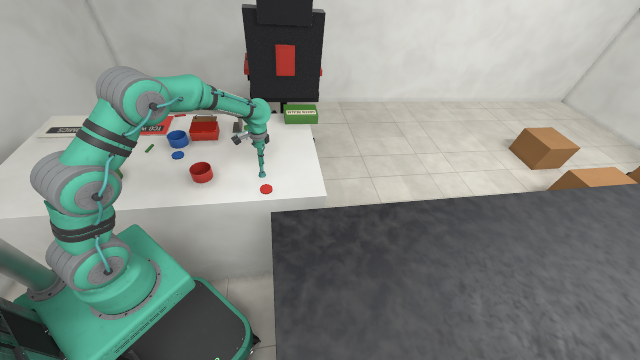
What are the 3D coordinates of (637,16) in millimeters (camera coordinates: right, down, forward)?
(3890, -2003, 3049)

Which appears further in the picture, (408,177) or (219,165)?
(408,177)

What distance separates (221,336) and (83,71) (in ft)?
7.96

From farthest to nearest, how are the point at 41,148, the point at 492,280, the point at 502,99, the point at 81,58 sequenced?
1. the point at 502,99
2. the point at 81,58
3. the point at 41,148
4. the point at 492,280

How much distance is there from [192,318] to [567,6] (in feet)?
15.33

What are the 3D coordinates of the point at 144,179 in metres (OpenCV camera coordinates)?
(-0.775, -0.002, 1.099)

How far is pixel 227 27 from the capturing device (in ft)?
8.10

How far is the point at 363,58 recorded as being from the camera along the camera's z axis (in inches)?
114.66

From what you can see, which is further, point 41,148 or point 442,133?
point 442,133

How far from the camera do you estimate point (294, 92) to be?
2.06 metres

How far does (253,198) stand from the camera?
3.542 ft

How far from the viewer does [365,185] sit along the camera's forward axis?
7.333 ft

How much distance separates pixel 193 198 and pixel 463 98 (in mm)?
3810

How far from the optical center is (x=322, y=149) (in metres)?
2.54

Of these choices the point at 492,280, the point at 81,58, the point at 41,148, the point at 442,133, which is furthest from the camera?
the point at 442,133

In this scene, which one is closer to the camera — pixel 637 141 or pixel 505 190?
pixel 505 190

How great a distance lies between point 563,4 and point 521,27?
1.478ft

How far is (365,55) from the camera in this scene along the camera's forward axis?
9.486 feet

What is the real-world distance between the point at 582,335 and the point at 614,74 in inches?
175.45

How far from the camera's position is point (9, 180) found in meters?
1.03

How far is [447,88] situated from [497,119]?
769 millimetres

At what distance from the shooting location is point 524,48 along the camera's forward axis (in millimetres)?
3158

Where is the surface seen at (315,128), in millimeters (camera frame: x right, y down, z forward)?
(-50, -577, 2789)
